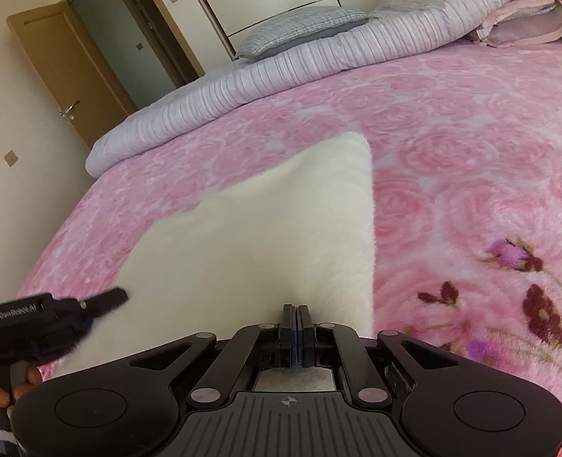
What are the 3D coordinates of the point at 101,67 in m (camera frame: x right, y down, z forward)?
(-1.572, -1.435, 1.833)

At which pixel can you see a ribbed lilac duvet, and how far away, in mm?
[221, 92], 749 mm

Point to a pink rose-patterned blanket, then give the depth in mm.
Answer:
(480, 195), 224 mm

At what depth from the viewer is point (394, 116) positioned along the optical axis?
16.10 inches

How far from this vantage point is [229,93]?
2.444 ft

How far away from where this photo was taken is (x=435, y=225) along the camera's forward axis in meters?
0.225

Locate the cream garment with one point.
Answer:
[274, 240]

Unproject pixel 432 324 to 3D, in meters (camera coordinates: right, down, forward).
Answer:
(0.102, 0.063, 0.164)

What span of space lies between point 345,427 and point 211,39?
235.0 cm

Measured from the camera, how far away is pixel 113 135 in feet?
3.122

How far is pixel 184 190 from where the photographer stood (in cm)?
53.2

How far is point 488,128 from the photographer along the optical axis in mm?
295

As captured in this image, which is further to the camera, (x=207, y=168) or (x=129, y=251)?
(x=207, y=168)

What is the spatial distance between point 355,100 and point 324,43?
10.95 inches

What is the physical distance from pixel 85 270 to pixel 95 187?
64.0 cm

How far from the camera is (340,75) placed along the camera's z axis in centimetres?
65.5

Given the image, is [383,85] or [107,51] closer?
[383,85]

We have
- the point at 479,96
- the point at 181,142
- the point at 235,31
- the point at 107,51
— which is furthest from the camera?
the point at 107,51

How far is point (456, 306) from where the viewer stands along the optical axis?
6.44 inches

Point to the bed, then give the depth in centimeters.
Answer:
[461, 141], 29.8 centimeters

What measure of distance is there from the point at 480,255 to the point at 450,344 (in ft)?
0.262
